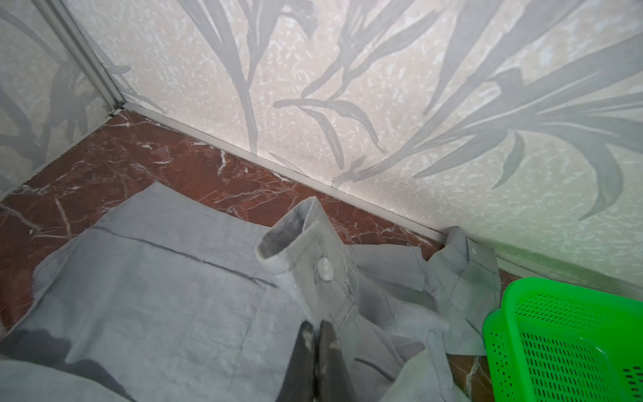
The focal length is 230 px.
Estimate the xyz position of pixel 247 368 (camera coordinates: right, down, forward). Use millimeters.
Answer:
(-91, 216, 315)

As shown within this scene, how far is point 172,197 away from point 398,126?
0.42 metres

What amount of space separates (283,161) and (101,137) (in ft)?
1.31

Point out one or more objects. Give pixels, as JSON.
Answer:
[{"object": "buttoned cuff", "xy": [305, 243]}, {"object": "green mesh basket", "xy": [563, 340]}]

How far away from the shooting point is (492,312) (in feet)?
1.13

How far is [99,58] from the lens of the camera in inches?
19.73

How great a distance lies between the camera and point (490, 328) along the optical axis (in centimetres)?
33.7

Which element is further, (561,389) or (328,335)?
(561,389)

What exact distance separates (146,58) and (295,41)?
0.34 m

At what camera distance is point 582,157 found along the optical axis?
28.0 cm

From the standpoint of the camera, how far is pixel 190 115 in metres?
0.53

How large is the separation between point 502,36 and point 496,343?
1.196 feet

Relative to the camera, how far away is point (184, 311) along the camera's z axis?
344mm

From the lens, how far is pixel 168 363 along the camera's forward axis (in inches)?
12.23

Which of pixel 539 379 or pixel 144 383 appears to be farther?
pixel 539 379

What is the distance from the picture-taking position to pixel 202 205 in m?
0.44

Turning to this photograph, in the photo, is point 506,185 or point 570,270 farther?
point 570,270

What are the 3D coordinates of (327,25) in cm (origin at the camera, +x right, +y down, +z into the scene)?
(1.8, -20.8, 28.4)
